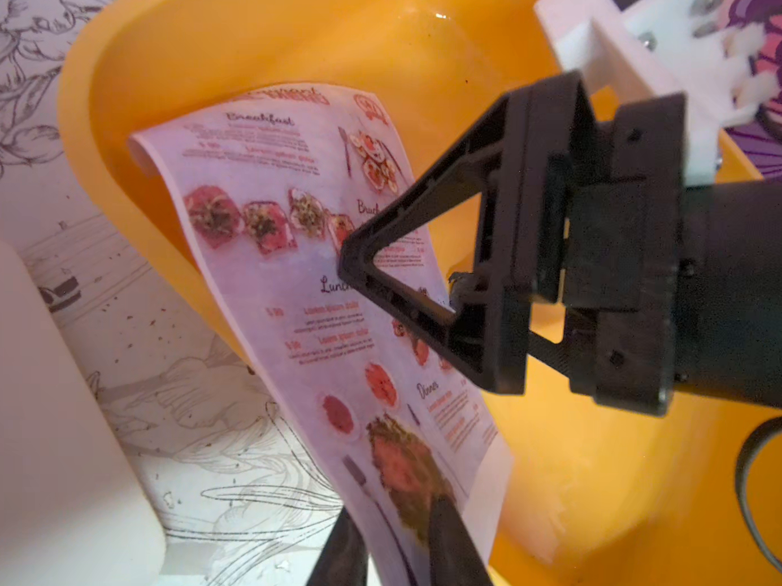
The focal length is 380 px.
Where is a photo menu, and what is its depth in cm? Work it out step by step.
Pixel: (300, 296)
Edge pixels: (241, 95), (490, 554)
Apparent size = sqrt((490 - 241)^2 + (554 - 95)^2) = 522 px
True size: about 17.0 cm
Distance = focal length * true size / apparent size = 380 * 17.0 / 522 = 12.4 cm
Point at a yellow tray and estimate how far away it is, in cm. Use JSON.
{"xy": [641, 526], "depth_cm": 21.8}
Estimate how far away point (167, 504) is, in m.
0.16
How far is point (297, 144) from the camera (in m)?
0.15
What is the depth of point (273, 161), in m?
0.14
